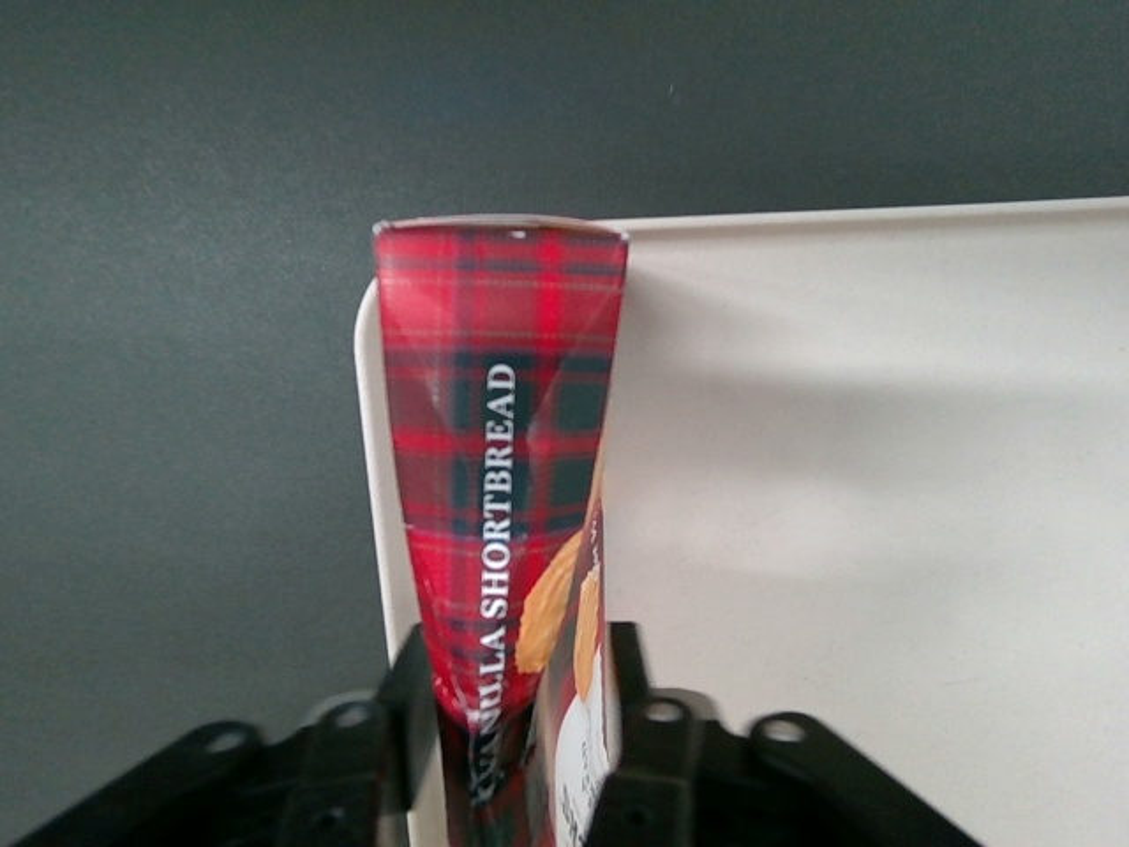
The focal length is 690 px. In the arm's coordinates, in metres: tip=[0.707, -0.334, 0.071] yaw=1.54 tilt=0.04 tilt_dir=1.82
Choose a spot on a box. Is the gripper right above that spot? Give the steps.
Box: pixel (503, 512)
Where the gripper would land: (518, 651)
Error right in the picture ≈ 0.000 m
Error up in the picture ≈ 0.049 m
Picture right, in the arm's axes = (cos(yaw), sin(yaw)) = (cos(1.54), sin(1.54)) = (0.031, 1.000)
Picture up, in the arm's axes = (-sin(yaw), cos(yaw)) = (-1.000, 0.031)
Move = error right * picture right + error up * picture up = 0.000 * (0.031, 1.000) + 0.049 * (-1.000, 0.031) = (-0.049, 0.002) m
Target = tip + move = (0.707, -0.334) + (-0.049, 0.002) = (0.658, -0.332) m
Distance to move = sqrt((-0.049)^2 + 0.002^2) = 0.049 m
Lined up (within 0.02 m)? 0.049 >= 0.02, so no
